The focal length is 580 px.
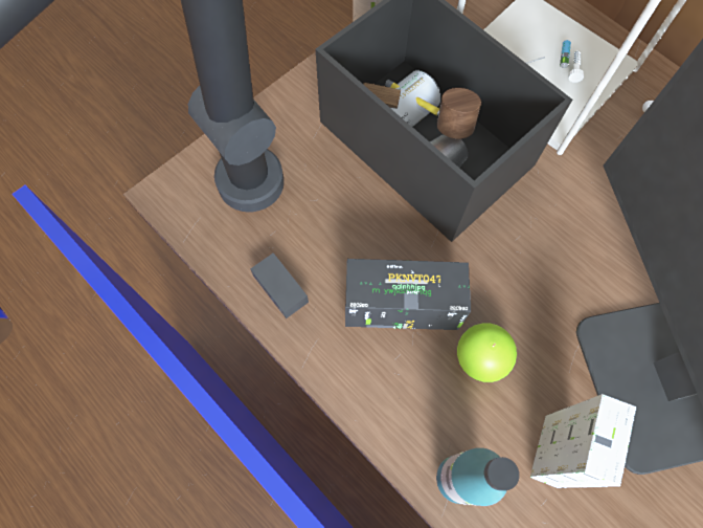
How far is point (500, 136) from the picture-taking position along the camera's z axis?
943 mm

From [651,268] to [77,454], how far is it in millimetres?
1368

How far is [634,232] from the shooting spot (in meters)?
0.780

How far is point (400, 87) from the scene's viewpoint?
909 millimetres

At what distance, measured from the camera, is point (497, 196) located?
2.916ft

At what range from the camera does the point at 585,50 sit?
1.004m

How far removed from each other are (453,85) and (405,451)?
0.580 m

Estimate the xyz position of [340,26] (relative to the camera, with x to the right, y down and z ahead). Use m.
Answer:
(-0.037, -0.808, 1.969)

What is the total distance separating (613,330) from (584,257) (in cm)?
12.0

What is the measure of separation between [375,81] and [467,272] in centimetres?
40.6

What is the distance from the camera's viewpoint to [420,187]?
842 mm

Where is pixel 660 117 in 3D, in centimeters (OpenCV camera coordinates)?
(36.9, -17.4, 68.3)

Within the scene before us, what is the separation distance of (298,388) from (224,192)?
0.779 meters

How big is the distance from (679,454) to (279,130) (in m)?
0.756

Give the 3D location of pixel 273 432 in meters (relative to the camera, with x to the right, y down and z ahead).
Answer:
(-0.199, 0.429, 1.477)

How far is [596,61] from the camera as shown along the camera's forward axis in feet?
3.268

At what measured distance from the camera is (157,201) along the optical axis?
35.65 inches

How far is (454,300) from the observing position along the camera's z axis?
75.2 centimetres
